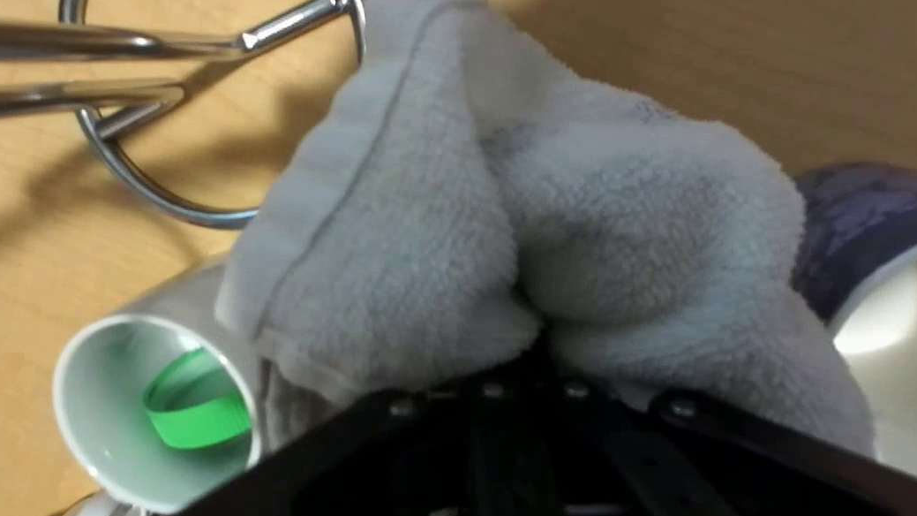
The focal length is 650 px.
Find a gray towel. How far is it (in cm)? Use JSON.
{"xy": [601, 226], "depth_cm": 11.6}
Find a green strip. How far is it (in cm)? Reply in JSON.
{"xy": [200, 424], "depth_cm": 24.2}
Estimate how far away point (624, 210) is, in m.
0.11
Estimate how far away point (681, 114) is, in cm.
23.2
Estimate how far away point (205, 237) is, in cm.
28.9
